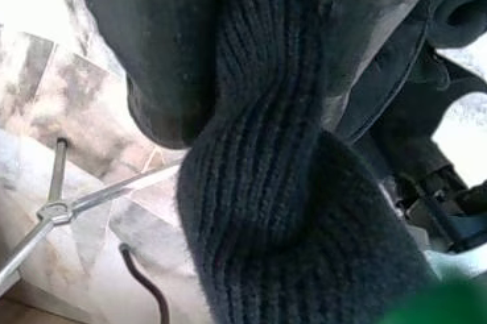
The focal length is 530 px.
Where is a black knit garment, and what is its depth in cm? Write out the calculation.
Position in the image: (304, 254)
Edges: (180, 218), (362, 163)
Size in the image = √((362 − 180)² + (218 − 163)²) = 190 px
Actual size ≈ 2.2 cm
Distance from the camera = focal length × actual size ÷ size in the image = 530 × 2.2 ÷ 190 = 6.1 cm
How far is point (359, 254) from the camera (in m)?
0.061
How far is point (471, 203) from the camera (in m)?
0.275
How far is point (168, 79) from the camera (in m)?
0.066
